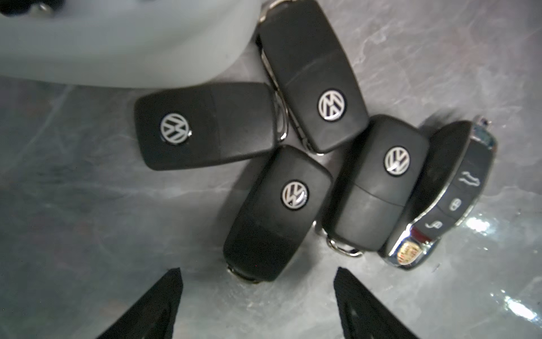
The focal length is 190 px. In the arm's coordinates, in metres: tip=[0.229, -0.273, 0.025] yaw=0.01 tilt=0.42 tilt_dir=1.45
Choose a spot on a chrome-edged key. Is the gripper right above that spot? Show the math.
Chrome-edged key: pixel (446, 199)
Spot straight below the gripper: (262, 277)
Offset right in the image ≈ 0.087 m
Offset up in the image ≈ 0.038 m
Image right, in the arm's axes = (cos(yaw), sin(yaw)) = (cos(0.01), sin(0.01)) = (1.000, 0.010)
Image up, in the arm's axes = (-sin(yaw), cos(yaw)) = (-0.010, 1.000)
Move = offset right × image right + offset up × image up = 0.087 × (1.000, 0.010) + 0.038 × (-0.010, 1.000) = (0.087, 0.039) m
New position = tip + move = (0.229, -0.273) + (0.087, 0.039) = (0.316, -0.234) m
Length of the move = √(0.087² + 0.039²) = 0.095 m
Lined up (within 0.02 m)? 0.095 ≥ 0.02, so no
